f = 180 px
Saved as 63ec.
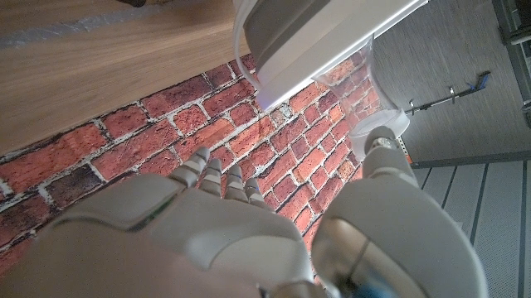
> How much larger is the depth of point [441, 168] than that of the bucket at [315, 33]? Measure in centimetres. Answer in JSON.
{"value_cm": 169}
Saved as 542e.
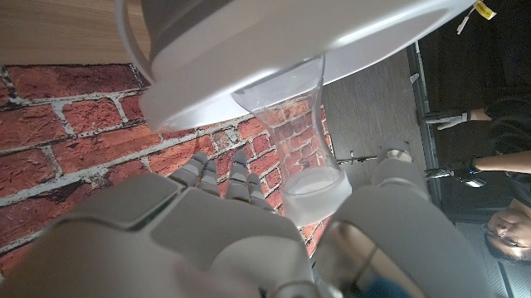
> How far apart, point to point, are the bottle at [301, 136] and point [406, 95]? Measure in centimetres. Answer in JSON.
{"value_cm": 191}
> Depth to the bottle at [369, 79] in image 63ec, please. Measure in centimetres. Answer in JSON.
{"value_cm": 21}
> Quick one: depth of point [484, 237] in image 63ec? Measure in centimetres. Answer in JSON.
{"value_cm": 118}
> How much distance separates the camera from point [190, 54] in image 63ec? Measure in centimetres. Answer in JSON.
{"value_cm": 43}
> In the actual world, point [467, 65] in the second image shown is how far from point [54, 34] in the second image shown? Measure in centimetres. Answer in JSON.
{"value_cm": 215}
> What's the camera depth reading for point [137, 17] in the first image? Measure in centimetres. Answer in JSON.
{"value_cm": 26}
